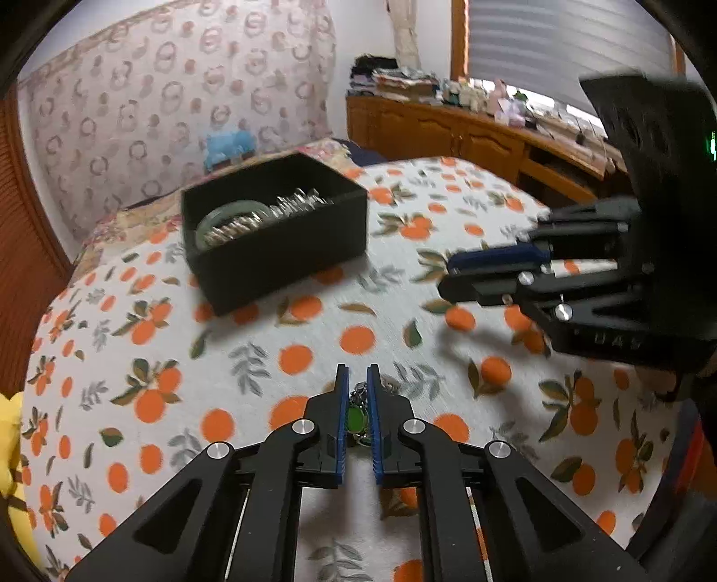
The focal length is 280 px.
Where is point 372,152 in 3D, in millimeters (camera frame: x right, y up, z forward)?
(71, 769, 1245)

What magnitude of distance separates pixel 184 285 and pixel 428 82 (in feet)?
6.240

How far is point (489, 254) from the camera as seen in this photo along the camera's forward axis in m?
0.138

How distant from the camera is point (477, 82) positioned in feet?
4.205

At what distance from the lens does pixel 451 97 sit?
135.4cm

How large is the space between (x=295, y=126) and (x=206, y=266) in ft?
6.874

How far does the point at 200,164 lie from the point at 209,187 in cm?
189.9

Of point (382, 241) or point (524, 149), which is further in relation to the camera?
point (524, 149)

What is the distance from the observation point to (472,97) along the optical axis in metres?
1.223

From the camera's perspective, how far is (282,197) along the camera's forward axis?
0.265 meters

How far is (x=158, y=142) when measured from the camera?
4.107 feet

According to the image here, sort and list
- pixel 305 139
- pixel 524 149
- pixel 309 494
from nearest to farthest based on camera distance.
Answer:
pixel 309 494 < pixel 524 149 < pixel 305 139

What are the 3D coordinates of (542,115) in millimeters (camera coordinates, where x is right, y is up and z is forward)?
(1038, 1068, 1008)

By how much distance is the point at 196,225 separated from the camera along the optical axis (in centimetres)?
22.3

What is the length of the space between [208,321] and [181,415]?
0.235ft

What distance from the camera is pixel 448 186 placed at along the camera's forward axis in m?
0.317

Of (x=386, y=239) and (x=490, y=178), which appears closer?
(x=386, y=239)
